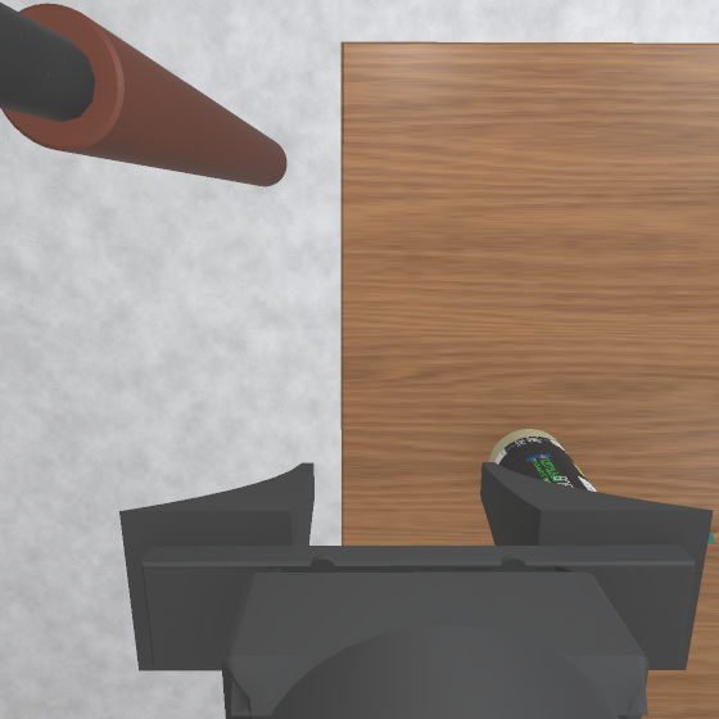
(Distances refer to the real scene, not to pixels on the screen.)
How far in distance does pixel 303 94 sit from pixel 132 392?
0.713 m

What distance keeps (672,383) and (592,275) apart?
0.111 metres

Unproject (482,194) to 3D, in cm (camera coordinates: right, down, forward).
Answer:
(8.9, -11.9, 39.9)

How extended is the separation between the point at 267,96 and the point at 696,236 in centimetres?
86.6

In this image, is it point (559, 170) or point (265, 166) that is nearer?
point (559, 170)

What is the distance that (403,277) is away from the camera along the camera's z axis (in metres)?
0.417

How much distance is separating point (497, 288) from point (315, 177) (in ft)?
2.471

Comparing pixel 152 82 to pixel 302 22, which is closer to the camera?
pixel 152 82

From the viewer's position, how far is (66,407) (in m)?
1.222

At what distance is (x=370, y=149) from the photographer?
393 millimetres

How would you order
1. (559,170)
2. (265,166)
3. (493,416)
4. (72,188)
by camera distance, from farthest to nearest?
(72,188) → (265,166) → (493,416) → (559,170)

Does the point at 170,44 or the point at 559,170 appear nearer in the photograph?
the point at 559,170

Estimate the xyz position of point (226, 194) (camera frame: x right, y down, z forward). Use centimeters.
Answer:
(-26.3, -32.7, 109.2)

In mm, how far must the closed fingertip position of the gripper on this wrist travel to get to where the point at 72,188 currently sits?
1168

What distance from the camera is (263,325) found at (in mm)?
1162

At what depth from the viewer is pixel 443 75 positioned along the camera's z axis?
379 millimetres

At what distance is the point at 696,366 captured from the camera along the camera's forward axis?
1.411 ft

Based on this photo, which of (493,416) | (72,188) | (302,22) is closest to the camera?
(493,416)

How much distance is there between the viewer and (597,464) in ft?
1.489

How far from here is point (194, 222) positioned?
1108mm

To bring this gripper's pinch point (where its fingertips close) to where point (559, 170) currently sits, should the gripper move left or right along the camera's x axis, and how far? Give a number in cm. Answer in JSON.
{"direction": "right", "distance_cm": 13.2}

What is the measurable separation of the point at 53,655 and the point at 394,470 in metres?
1.409

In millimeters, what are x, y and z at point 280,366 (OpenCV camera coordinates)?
(-170, 15, 1185)

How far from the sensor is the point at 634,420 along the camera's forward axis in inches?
17.44

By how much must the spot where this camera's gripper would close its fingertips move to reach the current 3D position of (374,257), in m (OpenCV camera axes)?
(0.000, -0.110, 0.259)

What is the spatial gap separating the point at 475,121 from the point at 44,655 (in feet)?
5.358
